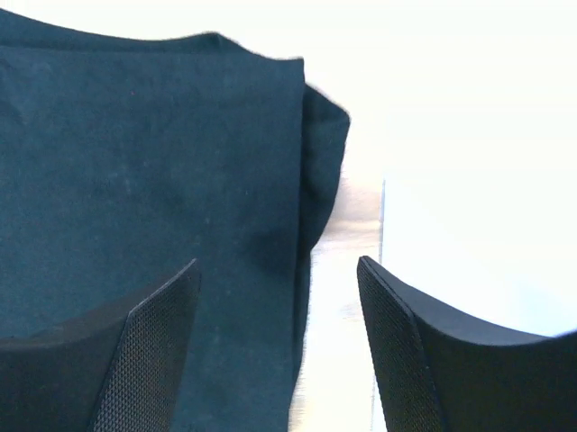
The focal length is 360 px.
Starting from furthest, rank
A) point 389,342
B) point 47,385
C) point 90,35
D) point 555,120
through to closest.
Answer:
point 555,120, point 90,35, point 389,342, point 47,385

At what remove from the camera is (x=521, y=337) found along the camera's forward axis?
0.217 ft

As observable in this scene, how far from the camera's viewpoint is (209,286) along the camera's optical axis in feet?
0.694

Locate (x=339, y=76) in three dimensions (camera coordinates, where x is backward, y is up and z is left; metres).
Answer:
(-0.200, 0.081, -0.028)

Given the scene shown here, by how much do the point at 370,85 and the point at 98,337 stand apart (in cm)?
18.5

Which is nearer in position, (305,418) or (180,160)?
(180,160)

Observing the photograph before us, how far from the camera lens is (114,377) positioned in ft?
0.260

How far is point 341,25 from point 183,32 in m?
0.086

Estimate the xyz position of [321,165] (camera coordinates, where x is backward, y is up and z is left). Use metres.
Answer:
(-0.207, 0.031, -0.018)

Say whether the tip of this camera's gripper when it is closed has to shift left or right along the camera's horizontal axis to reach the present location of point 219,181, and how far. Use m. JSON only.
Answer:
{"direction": "left", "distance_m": 0.034}

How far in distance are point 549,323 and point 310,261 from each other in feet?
0.570

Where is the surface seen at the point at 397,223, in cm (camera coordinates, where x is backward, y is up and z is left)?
(-22.2, -0.3, -6.6)

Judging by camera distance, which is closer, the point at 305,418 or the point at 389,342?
the point at 389,342

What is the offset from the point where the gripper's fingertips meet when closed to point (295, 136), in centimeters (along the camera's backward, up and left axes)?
(-5.1, 6.5, -0.8)

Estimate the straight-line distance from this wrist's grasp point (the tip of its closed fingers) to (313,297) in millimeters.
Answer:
83

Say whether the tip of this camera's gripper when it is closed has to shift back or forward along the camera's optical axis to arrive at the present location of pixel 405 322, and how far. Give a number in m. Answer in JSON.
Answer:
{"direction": "back", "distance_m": 0.060}

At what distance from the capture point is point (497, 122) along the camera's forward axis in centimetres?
21.3

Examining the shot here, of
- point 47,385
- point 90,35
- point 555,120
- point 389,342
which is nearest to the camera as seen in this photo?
point 47,385

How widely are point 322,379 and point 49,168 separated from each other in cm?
20.6

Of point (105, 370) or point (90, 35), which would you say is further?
point (90, 35)

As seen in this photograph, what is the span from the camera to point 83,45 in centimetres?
18.1

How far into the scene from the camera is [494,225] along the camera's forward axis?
0.226 metres

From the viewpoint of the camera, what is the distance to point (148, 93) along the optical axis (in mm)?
189

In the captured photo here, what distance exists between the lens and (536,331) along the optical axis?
243mm

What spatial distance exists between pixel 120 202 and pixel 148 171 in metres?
0.023

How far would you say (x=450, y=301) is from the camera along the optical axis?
0.233 meters

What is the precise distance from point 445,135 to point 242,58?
0.126 meters
